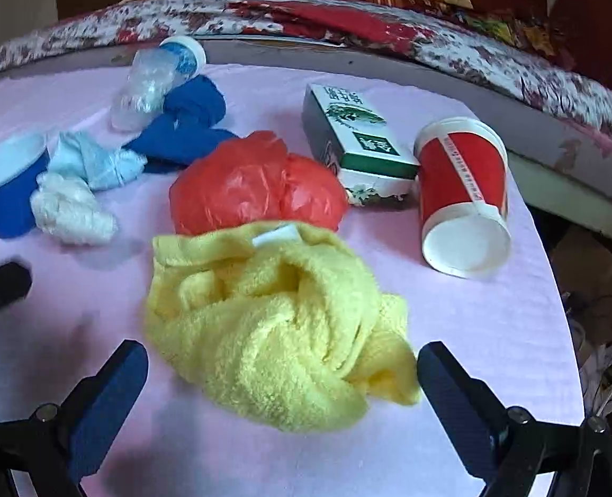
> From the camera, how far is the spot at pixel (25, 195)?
About 15.6cm from the camera.
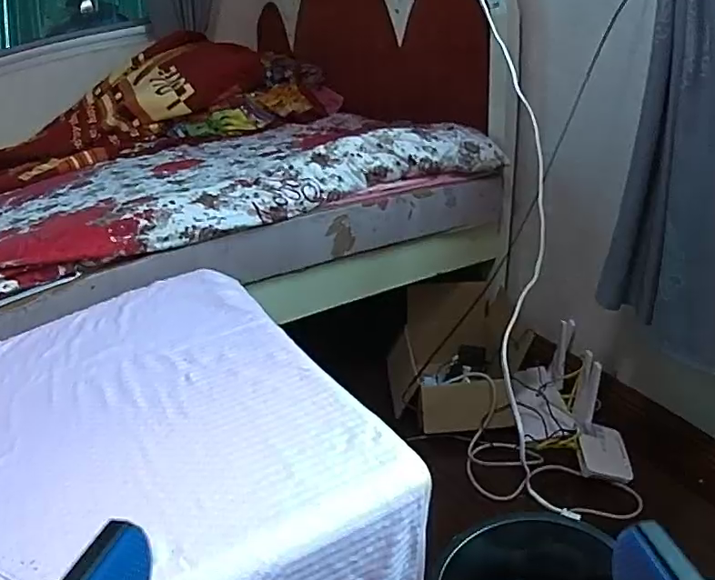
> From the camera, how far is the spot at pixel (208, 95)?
About 155.7cm from the camera.
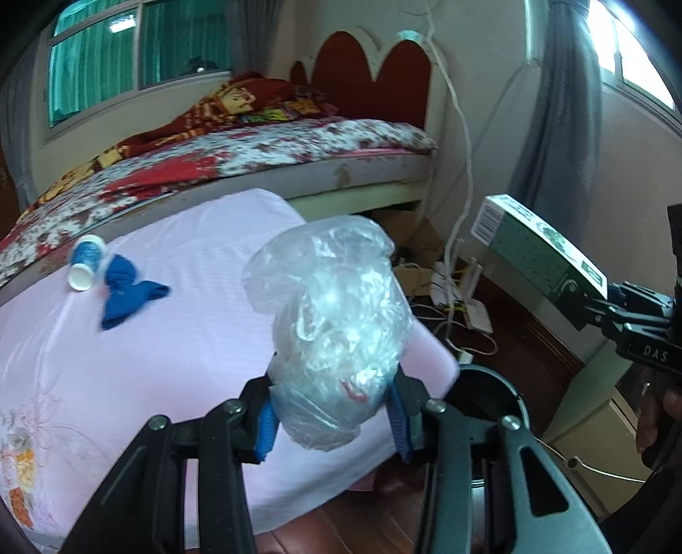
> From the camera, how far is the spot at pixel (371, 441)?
About 18.3cm from the camera.
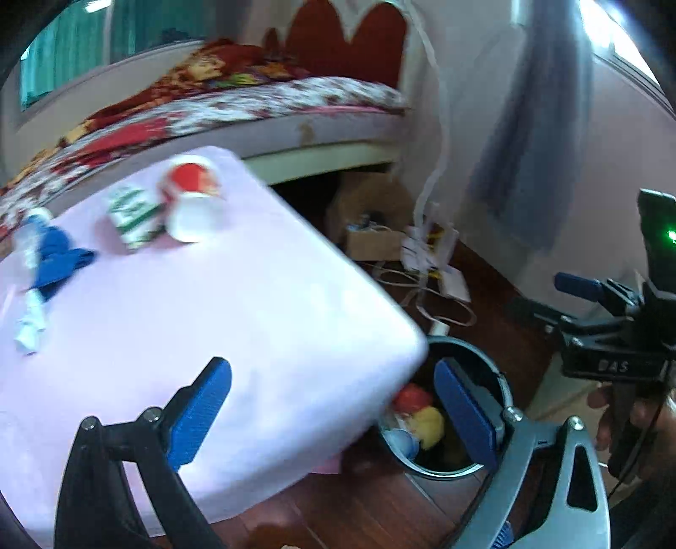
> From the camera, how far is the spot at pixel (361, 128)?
About 71.4cm from the camera.
